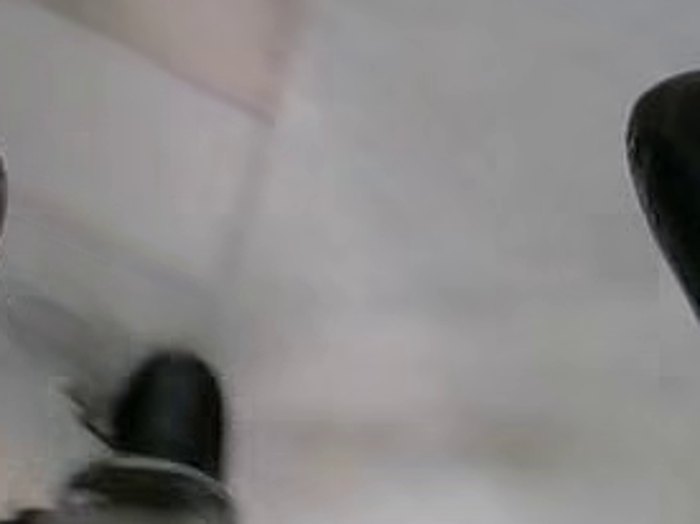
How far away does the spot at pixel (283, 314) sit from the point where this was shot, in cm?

64.3 centimeters.

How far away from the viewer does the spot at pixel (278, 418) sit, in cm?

64.6 centimeters.

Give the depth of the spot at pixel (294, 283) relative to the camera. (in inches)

25.3 inches.

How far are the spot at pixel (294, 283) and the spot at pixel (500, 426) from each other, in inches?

6.0 inches.

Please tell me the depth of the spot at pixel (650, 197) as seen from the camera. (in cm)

11.0 centimeters.

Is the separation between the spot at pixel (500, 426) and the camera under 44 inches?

Yes.

